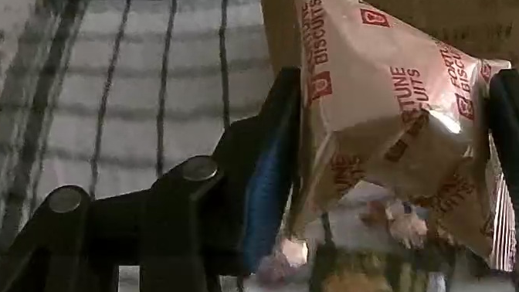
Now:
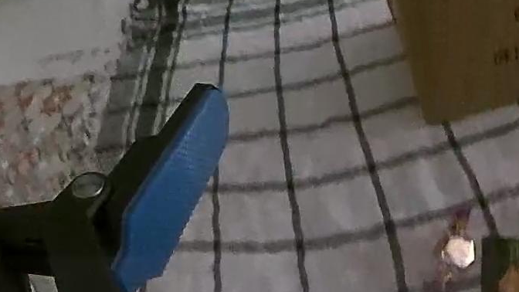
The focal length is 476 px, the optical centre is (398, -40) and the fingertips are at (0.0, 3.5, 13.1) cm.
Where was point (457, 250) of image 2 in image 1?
[291, 250]
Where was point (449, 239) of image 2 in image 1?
[284, 238]
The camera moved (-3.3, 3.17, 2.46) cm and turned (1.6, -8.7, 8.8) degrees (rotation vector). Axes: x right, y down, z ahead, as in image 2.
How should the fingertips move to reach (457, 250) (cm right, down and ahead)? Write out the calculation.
In image 1: (291, 250)
Lens distortion: too large to triangulate
Estimated depth ≈ 22.8 cm
Right of the camera ≈ 3.3 cm
Down from the camera ≈ 16.1 cm
From the fingertips = (right, down, depth) - fingertips = (3.3, 16.1, 22.8) - (0.0, 3.5, 13.1) = (3.3, 12.6, 9.7) cm
Between the fingers? no
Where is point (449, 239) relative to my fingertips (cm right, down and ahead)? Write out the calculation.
In image 1: (284, 238)
Lens distortion: too large to triangulate
Estimated depth ≈ 23.7 cm
Right of the camera ≈ 2.9 cm
Down from the camera ≈ 15.9 cm
From the fingertips = (right, down, depth) - fingertips = (2.9, 15.9, 23.7) - (0.0, 3.5, 13.1) = (2.9, 12.4, 10.6) cm
Between the fingers? no
